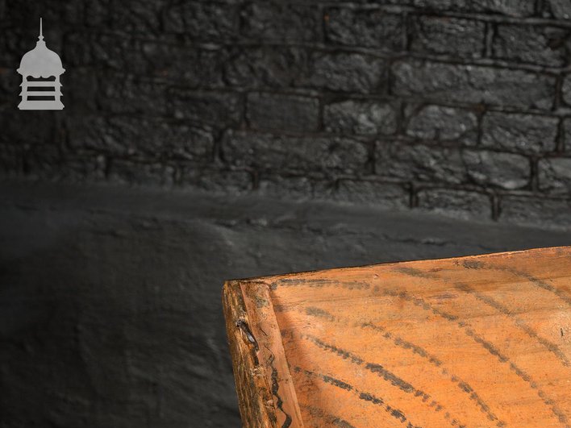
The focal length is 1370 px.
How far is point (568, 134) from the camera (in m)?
1.870
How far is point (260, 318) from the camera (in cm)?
120.8
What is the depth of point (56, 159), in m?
1.930
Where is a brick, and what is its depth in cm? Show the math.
Pixel: (473, 84)
Endpoints: (392, 76), (553, 92)
Apparent size = √((553 − 392)² + (92 − 76)²) = 162 px
Real size ≈ 22.0 cm
Distance = focal length × real size ÷ apparent size = 1370 × 22.0 ÷ 162 = 186.0 cm
